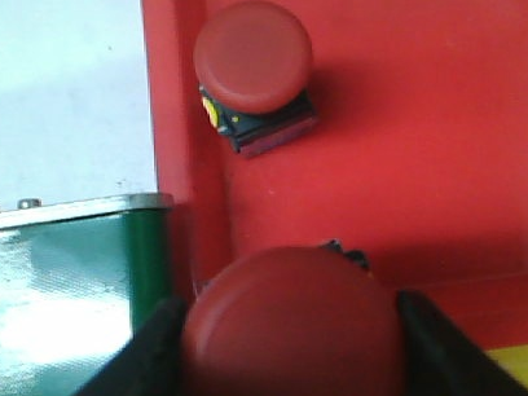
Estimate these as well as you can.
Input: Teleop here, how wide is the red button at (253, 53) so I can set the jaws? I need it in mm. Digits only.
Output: 38
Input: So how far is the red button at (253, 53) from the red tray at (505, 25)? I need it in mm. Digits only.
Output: 138
